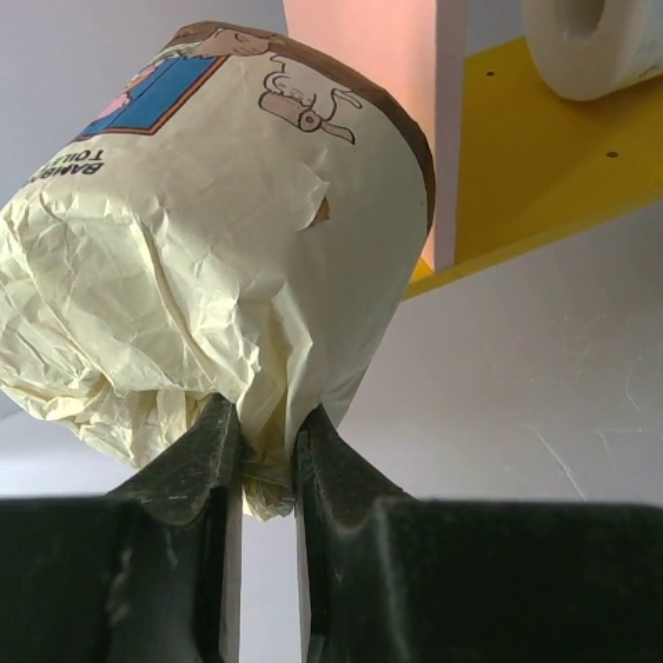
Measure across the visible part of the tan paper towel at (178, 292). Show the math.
True span ≈ 13.2 cm
Endpoints: (101, 449), (302, 46)
Span in the image = √((302 - 101)² + (449 - 46)²) = 450 px
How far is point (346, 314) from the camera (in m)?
0.129
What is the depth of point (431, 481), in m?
0.434
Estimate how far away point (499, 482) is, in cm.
41.9
